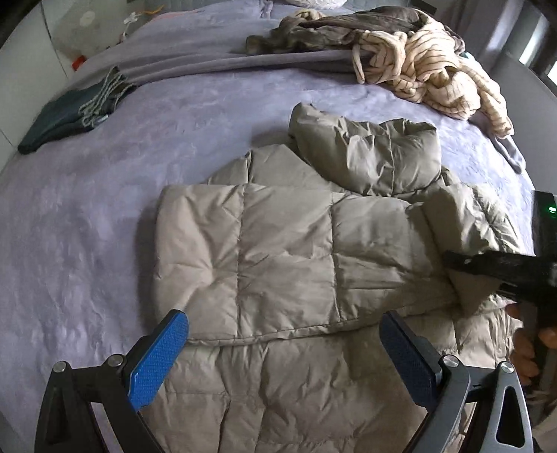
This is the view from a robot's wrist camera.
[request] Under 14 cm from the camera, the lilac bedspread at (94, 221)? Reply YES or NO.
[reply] NO.
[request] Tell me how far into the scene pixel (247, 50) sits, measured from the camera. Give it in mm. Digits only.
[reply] 506
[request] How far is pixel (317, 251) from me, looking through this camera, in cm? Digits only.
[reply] 24.4
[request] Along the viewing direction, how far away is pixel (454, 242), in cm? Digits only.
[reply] 20.9
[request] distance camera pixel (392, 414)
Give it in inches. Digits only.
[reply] 5.8
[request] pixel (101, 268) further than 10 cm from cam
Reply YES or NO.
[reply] YES.
